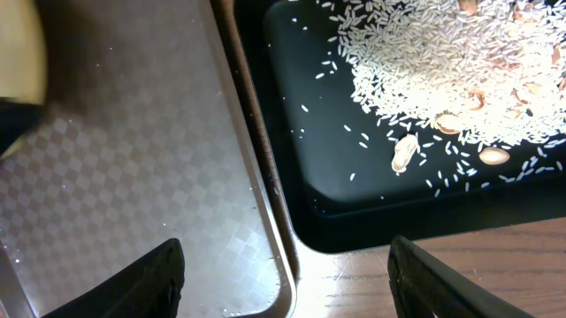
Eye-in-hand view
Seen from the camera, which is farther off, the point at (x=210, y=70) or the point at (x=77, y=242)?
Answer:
the point at (x=77, y=242)
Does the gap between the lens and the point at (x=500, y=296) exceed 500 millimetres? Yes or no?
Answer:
no
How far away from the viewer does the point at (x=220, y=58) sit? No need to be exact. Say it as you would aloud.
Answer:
two hundred sixteen millimetres
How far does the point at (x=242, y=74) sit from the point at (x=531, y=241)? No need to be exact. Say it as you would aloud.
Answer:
two hundred forty-five millimetres
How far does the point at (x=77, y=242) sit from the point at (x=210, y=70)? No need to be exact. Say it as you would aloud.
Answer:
two hundred eleven millimetres
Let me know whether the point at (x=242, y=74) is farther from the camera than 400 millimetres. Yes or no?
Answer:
no
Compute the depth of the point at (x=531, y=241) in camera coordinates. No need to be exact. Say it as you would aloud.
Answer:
two hundred seven millimetres
